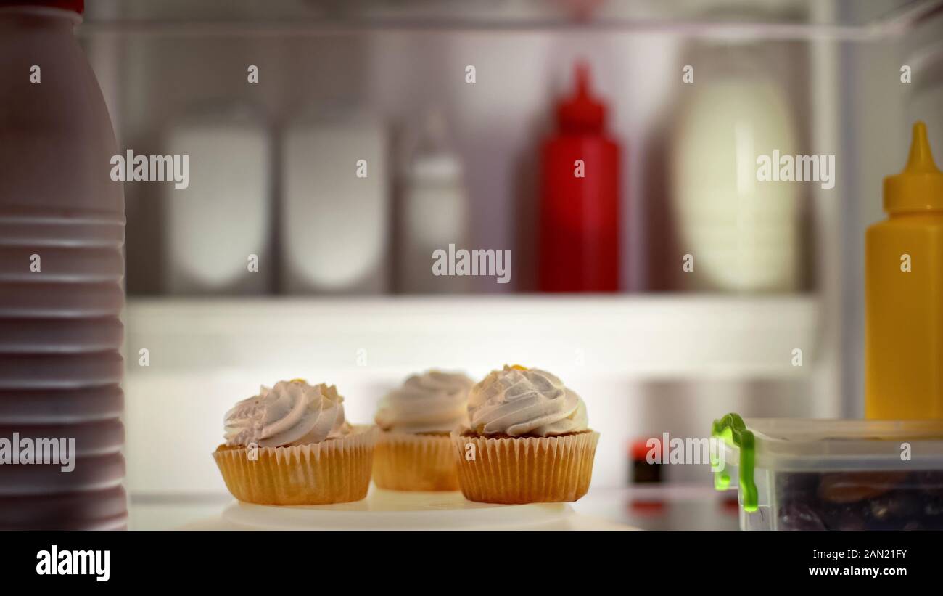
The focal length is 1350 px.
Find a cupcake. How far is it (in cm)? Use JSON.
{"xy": [294, 447], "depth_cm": 62.5}
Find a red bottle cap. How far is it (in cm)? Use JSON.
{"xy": [581, 107], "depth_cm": 97.6}
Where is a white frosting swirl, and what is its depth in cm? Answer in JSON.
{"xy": [286, 416], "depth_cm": 63.3}
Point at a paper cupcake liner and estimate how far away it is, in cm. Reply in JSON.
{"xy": [302, 472], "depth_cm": 61.4}
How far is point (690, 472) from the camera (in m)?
1.06
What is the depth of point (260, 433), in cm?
62.9
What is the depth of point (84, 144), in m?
0.55
